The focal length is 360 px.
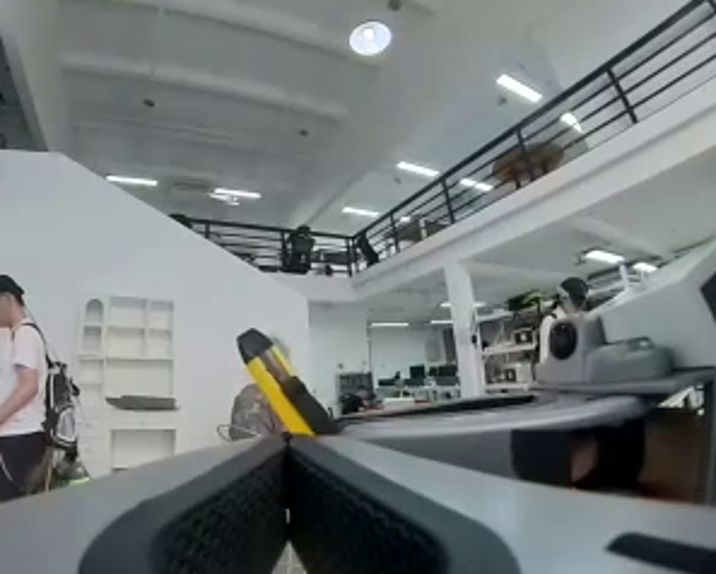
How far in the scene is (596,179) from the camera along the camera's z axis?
3457mm

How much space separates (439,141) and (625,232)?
3.896 meters

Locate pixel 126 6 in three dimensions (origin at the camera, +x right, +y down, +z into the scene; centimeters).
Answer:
(-304.4, -395.0, 355.6)

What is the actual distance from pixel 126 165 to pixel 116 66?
2.509 meters

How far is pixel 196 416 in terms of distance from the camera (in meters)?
3.441

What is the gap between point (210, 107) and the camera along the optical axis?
5.646 metres

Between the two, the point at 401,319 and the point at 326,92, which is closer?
the point at 326,92

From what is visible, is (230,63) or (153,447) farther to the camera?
(230,63)

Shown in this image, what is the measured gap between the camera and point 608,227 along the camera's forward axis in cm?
462.6

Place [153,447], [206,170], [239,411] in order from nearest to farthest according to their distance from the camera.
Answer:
[239,411] < [153,447] < [206,170]

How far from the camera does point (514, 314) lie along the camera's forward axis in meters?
4.280

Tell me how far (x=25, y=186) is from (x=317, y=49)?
4640mm

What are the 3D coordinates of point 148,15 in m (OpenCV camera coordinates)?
(-2.817, -3.893, 3.806)

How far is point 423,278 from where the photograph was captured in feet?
19.361

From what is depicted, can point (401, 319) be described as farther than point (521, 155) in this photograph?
Yes

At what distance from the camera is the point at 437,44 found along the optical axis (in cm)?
517.5

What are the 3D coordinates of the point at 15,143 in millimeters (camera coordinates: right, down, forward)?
(-5888, -2537, 4341)

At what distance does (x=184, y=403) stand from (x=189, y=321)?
89.9cm

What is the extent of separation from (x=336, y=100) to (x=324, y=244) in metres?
2.831

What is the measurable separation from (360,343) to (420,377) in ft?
5.803

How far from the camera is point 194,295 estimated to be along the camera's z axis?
12.550 feet

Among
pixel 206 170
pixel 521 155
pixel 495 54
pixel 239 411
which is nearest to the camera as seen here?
pixel 239 411

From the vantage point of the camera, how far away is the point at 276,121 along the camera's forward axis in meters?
6.329
